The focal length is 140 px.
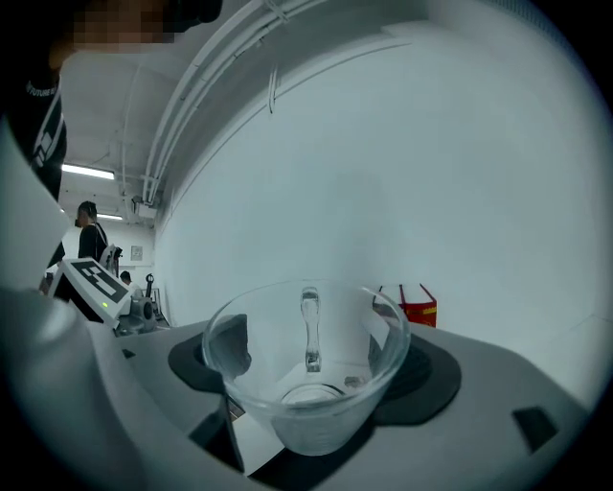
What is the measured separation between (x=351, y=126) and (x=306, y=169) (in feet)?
0.751

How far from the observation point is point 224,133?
103.7cm

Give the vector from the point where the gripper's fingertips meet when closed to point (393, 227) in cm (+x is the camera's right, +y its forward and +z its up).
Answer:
(23.3, 23.9, 10.0)

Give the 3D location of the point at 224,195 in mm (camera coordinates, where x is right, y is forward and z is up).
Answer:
(-524, 825, 322)

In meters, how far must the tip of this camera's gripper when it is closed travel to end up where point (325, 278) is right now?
0.342

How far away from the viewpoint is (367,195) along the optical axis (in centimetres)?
38.6

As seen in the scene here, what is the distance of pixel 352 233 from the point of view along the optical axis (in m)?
0.404

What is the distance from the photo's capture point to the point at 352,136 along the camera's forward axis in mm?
412

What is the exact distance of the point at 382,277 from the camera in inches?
13.84

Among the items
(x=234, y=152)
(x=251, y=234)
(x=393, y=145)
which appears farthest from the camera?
(x=234, y=152)

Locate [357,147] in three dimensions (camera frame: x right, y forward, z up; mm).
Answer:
(165, 403, 319)

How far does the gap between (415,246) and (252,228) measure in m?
0.620

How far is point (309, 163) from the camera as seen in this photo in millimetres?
497

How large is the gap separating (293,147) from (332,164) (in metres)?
0.228

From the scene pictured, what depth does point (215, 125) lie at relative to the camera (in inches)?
51.21

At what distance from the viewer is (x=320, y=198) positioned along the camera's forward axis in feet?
1.528

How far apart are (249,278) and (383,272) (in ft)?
1.800

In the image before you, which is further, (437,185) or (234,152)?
(234,152)

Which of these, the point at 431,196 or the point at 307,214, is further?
the point at 307,214

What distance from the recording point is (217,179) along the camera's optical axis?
0.915 m

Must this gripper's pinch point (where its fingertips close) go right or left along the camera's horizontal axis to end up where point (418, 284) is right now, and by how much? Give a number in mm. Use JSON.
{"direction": "right", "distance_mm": 283}

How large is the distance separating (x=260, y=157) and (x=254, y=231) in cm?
39.2

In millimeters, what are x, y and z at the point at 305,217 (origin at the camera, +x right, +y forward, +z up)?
(-6, 494, 98)

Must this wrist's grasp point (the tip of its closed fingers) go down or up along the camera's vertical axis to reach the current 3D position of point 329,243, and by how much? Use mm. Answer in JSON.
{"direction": "up", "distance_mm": 61}

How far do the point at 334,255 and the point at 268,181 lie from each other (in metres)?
0.444

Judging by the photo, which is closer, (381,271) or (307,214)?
(381,271)

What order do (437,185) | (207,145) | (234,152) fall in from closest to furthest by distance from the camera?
(437,185) → (234,152) → (207,145)
